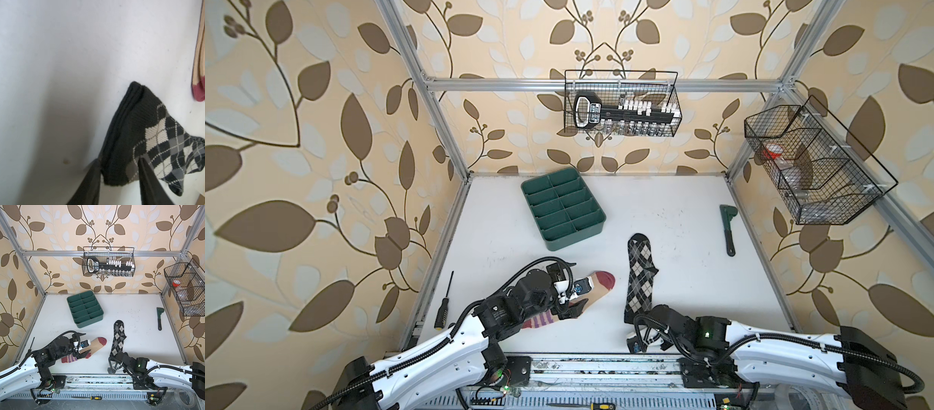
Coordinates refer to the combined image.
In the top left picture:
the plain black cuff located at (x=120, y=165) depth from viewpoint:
10.2 centimetres
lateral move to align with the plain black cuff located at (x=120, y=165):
right 0.2 centimetres
